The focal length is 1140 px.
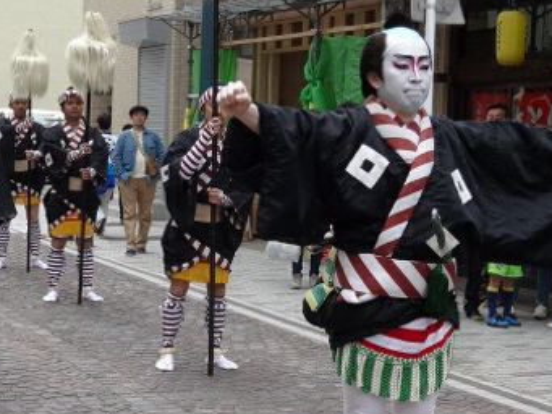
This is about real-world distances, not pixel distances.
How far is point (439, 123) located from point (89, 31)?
819 cm

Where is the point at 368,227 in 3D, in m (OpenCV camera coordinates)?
(0.35, 0.08, 4.36)

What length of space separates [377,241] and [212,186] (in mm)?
3849

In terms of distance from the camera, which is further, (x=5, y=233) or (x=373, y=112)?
(x=5, y=233)

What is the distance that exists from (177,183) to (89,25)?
4512 millimetres

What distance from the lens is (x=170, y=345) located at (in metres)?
8.38

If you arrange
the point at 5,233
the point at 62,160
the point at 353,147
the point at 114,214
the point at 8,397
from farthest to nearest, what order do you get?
the point at 114,214, the point at 5,233, the point at 62,160, the point at 8,397, the point at 353,147

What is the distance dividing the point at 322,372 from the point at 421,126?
430 centimetres

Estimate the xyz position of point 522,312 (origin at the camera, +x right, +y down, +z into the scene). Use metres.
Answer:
(2.51, 1.08, 11.77)

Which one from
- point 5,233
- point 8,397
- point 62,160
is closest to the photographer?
point 8,397

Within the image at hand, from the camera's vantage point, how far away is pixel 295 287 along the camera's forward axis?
13.0m

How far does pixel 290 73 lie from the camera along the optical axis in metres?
18.7

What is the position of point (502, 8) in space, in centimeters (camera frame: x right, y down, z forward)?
(256, -224, 1305)

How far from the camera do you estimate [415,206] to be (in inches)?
171

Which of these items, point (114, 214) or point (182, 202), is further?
point (114, 214)

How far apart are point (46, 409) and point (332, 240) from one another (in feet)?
10.2

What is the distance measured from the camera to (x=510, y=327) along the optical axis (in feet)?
35.7

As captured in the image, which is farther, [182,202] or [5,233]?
[5,233]

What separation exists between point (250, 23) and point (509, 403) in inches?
464

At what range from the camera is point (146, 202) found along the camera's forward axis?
16.0 meters

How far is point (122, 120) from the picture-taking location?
23464mm

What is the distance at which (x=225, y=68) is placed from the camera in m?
18.7

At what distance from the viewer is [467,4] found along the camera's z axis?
13.8 metres
